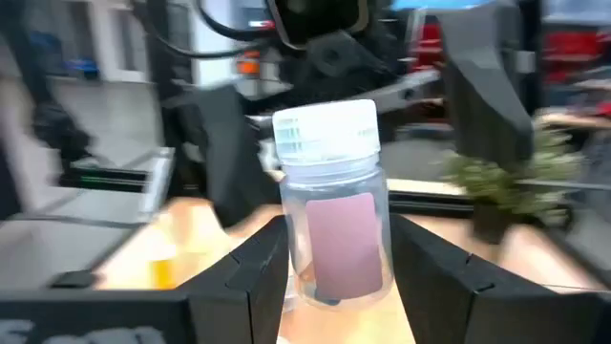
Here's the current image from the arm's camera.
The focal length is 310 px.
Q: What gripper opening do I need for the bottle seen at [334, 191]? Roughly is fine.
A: Around 32 mm across.
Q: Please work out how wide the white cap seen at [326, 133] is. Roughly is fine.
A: I'd say 17 mm.
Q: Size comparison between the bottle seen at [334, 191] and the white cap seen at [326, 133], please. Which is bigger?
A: That would be the bottle.
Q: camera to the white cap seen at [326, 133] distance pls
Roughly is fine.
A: Roughly 87 mm.
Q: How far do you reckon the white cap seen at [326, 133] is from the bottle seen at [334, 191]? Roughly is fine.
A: I'd say 17 mm.
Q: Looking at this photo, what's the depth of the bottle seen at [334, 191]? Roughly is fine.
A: Somewhere near 90 mm.
